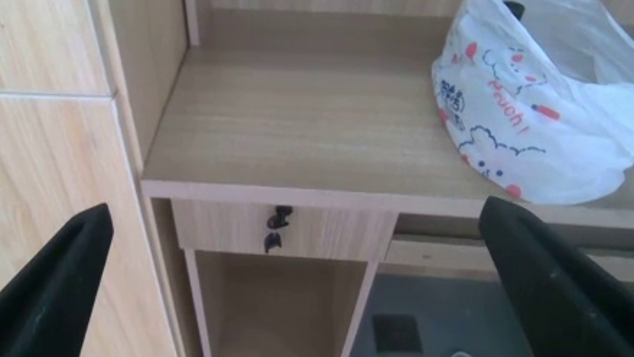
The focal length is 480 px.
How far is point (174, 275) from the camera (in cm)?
73.2
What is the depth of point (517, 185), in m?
0.529
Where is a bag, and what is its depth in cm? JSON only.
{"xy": [553, 99], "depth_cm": 48.1}
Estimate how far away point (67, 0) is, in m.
0.398
